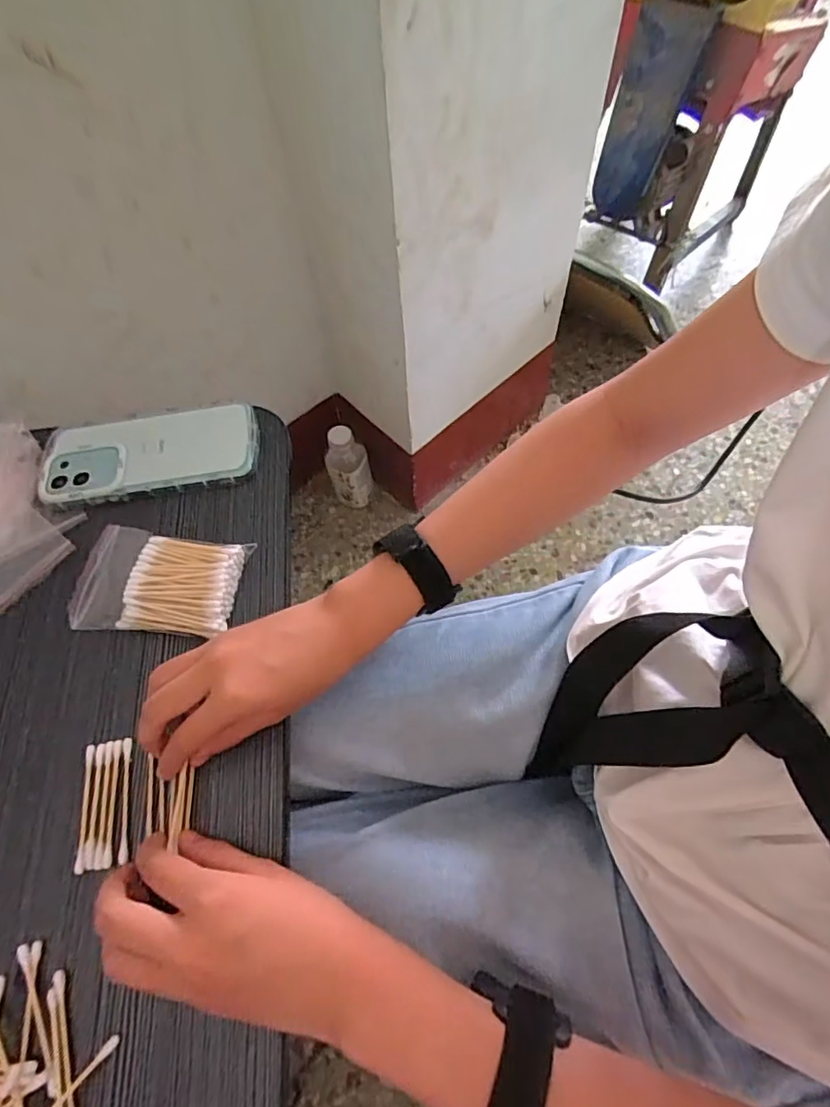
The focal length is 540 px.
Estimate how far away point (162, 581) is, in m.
0.37
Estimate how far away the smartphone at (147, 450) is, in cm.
43.5
